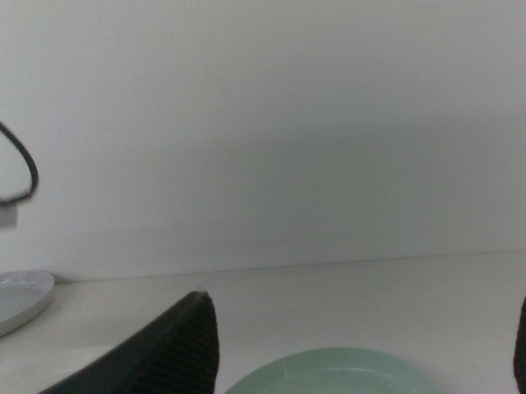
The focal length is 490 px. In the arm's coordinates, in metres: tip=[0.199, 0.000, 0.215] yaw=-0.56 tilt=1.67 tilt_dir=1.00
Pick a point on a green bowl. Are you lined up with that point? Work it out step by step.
Green bowl: at (331, 373)
Where the gripper would land, going straight down: below the picture
Gap right in the picture ~ -0.041 m
Gap up in the picture ~ 0.280 m
Picture right, in the arm's axes = (cos(yaw), sin(yaw)) = (cos(-0.56), sin(-0.56)) = (0.847, -0.531)
Picture up, in the arm's axes = (-sin(yaw), cos(yaw)) = (0.531, 0.847)
Move = gap right * picture right + gap up * picture up = -0.041 * (0.847, -0.531) + 0.280 * (0.531, 0.847) = (0.114, 0.259) m
Goal = tip + move = (0.199, 0.000) + (0.114, 0.259) = (0.313, 0.259) m
Distance to move = sqrt(0.114**2 + 0.259**2) = 0.283 m
Lined up (within 0.02 m)? 0.283 >= 0.02, so no
